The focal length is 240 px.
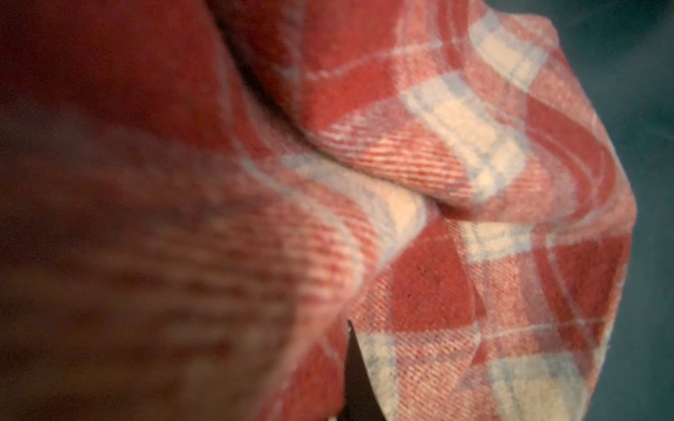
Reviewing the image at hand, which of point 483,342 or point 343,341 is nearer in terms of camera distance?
point 343,341

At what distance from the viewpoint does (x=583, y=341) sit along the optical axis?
113 millimetres

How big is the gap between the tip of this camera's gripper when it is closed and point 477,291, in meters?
0.070

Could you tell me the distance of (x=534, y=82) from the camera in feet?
0.374

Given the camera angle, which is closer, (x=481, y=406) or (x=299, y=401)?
(x=299, y=401)

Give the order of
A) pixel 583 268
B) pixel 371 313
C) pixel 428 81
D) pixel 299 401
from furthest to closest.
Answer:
pixel 583 268
pixel 371 313
pixel 428 81
pixel 299 401

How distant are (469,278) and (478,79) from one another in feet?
0.265

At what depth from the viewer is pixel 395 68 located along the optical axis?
69 millimetres

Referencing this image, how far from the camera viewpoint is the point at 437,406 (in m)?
0.098

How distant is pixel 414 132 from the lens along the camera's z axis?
7.2 centimetres

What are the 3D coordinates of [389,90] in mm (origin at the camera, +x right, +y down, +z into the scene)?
(16, -32, 69)

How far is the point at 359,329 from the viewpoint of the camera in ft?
0.312

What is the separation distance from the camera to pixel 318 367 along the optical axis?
0.204 ft

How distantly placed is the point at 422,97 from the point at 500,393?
0.127 meters

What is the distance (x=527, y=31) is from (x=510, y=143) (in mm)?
86

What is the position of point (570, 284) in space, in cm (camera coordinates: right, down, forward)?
(11.9, 3.7, 11.9)

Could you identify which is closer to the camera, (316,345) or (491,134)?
(316,345)

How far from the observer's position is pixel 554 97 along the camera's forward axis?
113 mm

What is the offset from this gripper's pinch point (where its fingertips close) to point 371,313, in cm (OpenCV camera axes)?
(1.5, -0.9, 0.2)

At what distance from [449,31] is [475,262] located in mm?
93

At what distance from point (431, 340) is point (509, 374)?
0.157 feet

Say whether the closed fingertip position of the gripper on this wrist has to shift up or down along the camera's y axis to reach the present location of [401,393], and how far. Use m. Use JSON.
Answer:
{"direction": "down", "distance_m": 0.020}

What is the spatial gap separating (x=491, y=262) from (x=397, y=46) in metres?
0.100

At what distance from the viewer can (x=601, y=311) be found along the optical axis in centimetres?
11.4

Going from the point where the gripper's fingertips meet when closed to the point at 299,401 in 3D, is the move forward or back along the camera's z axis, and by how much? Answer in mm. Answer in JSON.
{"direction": "back", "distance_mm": 39}

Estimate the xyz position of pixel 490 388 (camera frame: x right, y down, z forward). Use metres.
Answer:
(0.071, 0.078, 0.107)

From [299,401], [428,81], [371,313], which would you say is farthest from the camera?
[371,313]
